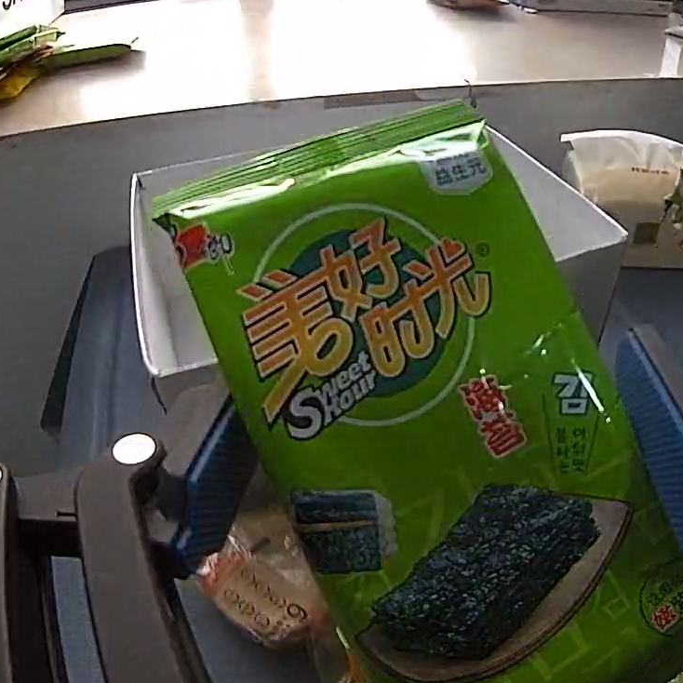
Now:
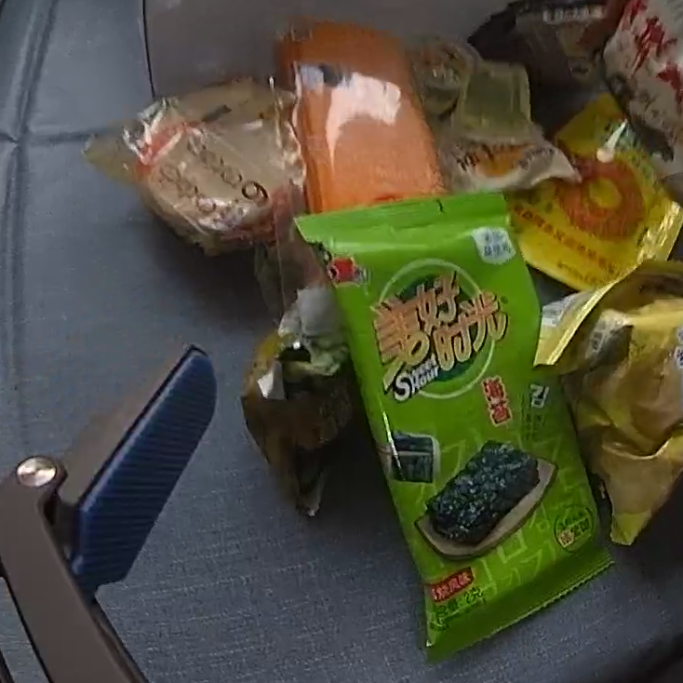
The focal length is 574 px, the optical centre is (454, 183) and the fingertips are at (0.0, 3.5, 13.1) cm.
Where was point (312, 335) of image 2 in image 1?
out of view
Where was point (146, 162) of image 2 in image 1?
[213, 585]
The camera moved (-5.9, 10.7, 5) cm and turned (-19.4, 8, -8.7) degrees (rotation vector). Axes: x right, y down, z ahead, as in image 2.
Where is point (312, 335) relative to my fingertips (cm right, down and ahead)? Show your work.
In image 1: out of view, so can't triangulate
Estimated depth ~ 17.0 cm
Right of the camera ~ -4.4 cm
Down from the camera ~ 4.7 cm
Offset = (right, down, depth) - fingertips = (-4.4, 4.7, 17.0) - (0.0, 3.5, 13.1) = (-4.4, 1.2, 3.9) cm
Between the fingers? no
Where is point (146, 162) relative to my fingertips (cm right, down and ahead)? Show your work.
In image 1: (213, 585)
Lens distortion: too large to triangulate
Estimated depth ~ 20.0 cm
Right of the camera ~ -12.0 cm
Down from the camera ~ -0.8 cm
Offset = (right, down, depth) - fingertips = (-12.0, -0.8, 20.0) - (0.0, 3.5, 13.1) = (-12.0, -4.3, 6.9) cm
Between the fingers? no
